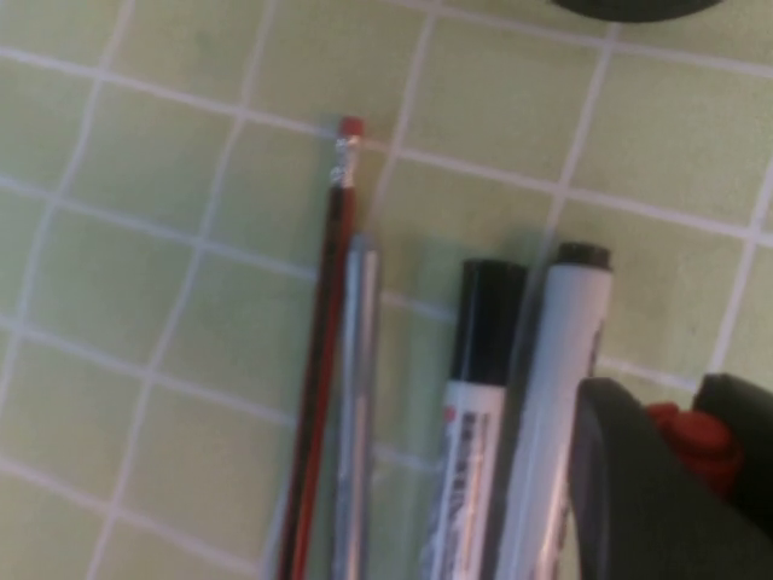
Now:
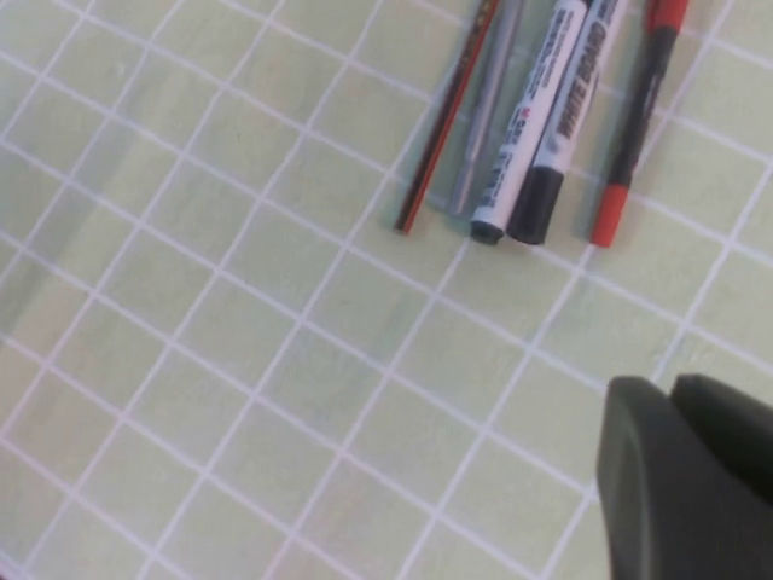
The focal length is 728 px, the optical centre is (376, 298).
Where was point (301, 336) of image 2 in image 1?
out of view
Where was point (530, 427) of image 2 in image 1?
out of view
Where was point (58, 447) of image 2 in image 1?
out of view
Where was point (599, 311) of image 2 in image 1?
out of view
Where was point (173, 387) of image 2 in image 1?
out of view
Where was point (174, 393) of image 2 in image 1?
out of view
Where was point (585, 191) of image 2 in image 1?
out of view
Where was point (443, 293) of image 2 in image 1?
out of view
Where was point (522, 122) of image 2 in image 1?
out of view
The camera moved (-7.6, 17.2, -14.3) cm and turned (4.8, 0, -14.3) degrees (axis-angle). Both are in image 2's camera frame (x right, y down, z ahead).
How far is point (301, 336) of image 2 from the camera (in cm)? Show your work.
Match in image 1: out of view, so can't triangulate
Depth by eye: about 33.9 cm
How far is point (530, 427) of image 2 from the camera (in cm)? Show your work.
Match in image 1: out of view, so can't triangulate
Depth by eye: about 31.1 cm
